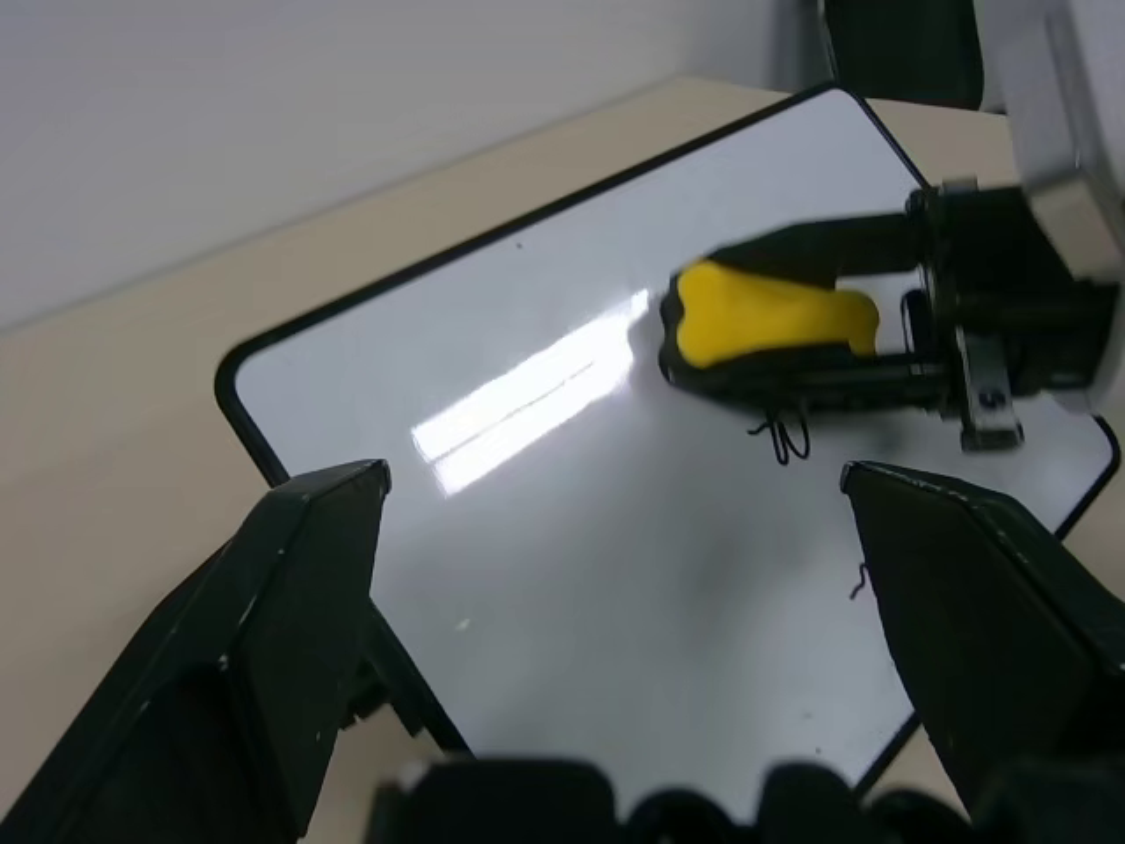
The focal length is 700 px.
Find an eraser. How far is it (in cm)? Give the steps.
Position in the image: (767, 320)
Edges: (682, 314), (878, 314)
Size in the image = 878 - 682 = 196 px
True size ≈ 5.9 cm
Distance from the camera = focal length * true size / size in the image = 700 * 5.9 / 196 = 21.1 cm
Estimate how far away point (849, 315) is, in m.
0.206
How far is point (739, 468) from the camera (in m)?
0.206
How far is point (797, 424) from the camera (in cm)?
21.8
